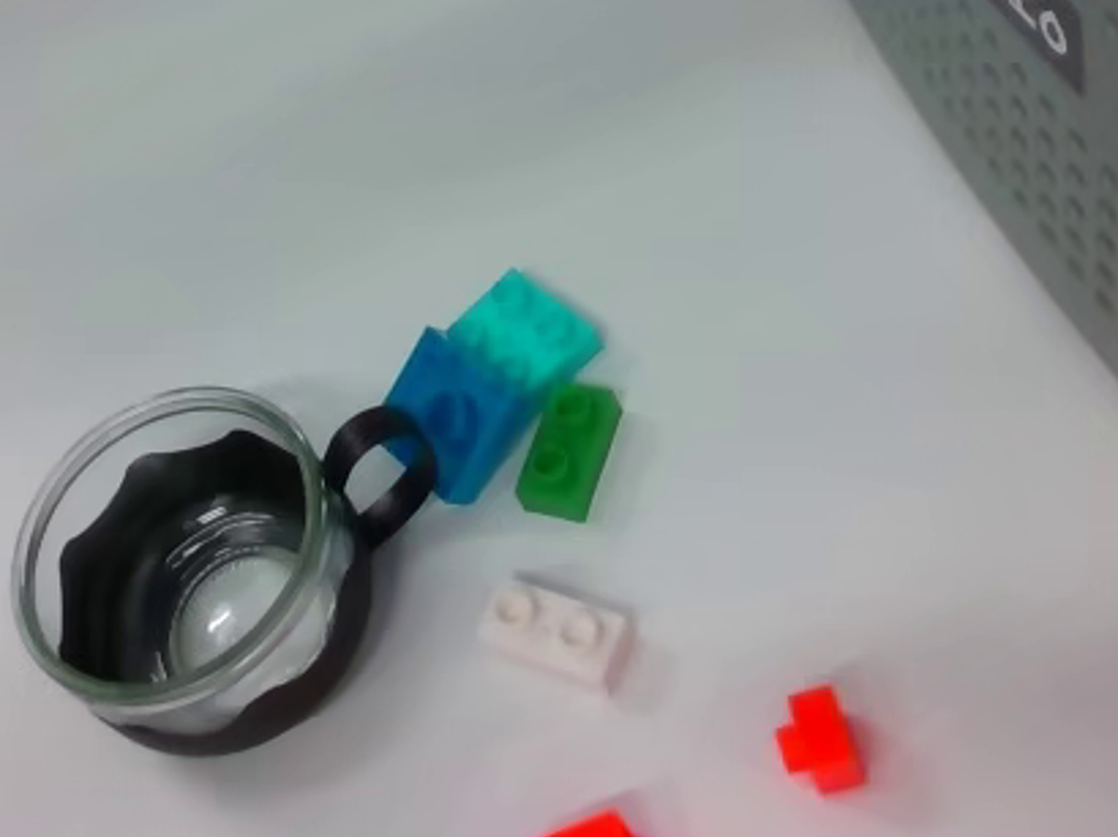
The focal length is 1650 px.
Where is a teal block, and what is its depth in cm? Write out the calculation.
Position in the image: (519, 331)
Edge pixels: (480, 300), (574, 375)
Apparent size = √((574 - 480)² + (375 - 300)²) = 120 px
Physical size ≈ 3.2 cm
Distance from the camera = focal length × physical size / apparent size = 1650 × 3.2 / 120 = 44.0 cm
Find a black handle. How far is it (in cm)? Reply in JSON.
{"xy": [374, 426], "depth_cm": 37.6}
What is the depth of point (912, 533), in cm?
35.8
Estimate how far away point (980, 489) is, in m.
0.358
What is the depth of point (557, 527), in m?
0.386
